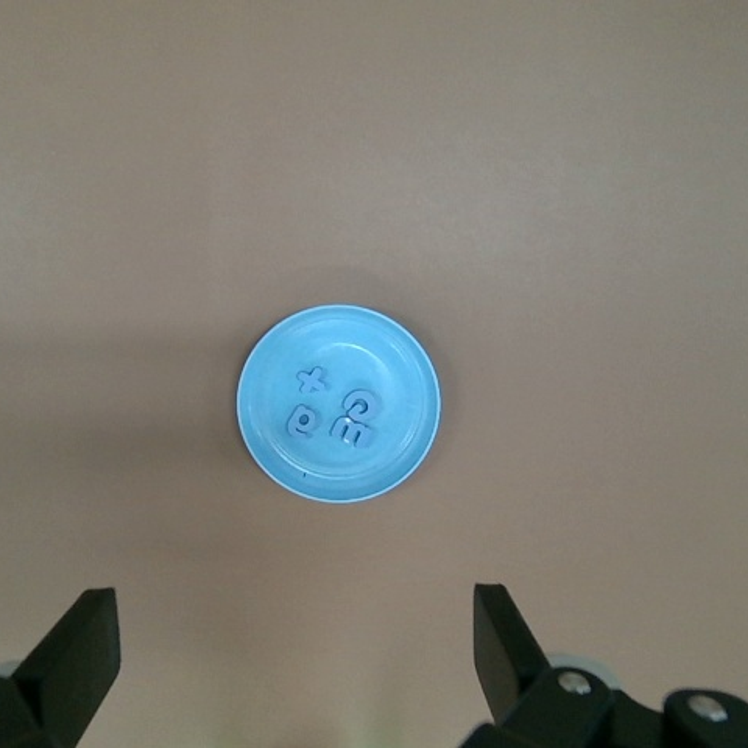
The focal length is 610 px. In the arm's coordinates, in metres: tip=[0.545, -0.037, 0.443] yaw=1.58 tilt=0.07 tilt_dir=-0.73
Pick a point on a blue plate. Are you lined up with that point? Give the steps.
Blue plate: pixel (337, 405)
Spot straight below the gripper: (340, 363)
Offset right in the image ≈ -0.003 m
Offset up in the image ≈ -0.043 m
Image right, in the arm's axes = (cos(yaw), sin(yaw)) = (cos(1.58), sin(1.58)) = (-0.009, 1.000)
Image up, in the arm's axes = (-sin(yaw), cos(yaw)) = (-1.000, -0.009)
Move = offset right × image right + offset up × image up = -0.003 × (-0.009, 1.000) + (-0.043) × (-1.000, -0.009) = (0.043, -0.003) m
Target = tip + move = (0.545, -0.037) + (0.043, -0.003) = (0.588, -0.040) m
Length of the move = √(0.043² + (-0.003)²) = 0.043 m
Lined up (within 0.02 m)? 0.043 ≥ 0.02, so no
